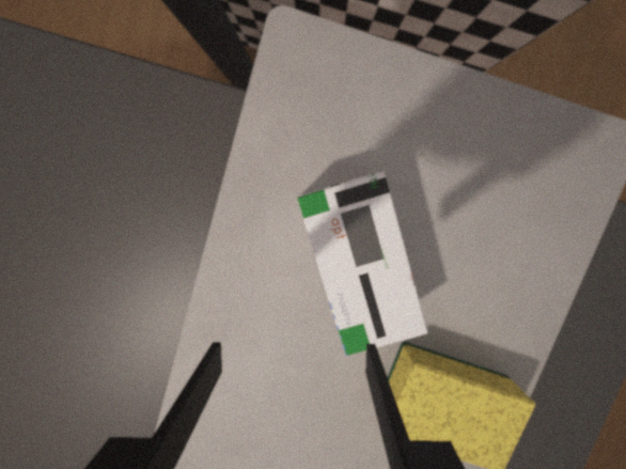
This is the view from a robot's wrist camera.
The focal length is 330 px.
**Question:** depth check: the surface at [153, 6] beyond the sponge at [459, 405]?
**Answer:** Yes.

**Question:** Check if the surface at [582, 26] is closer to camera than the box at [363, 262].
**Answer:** No.

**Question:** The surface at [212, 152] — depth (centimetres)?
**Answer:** 27 centimetres.

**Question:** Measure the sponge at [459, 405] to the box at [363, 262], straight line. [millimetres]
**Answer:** 138 millimetres.

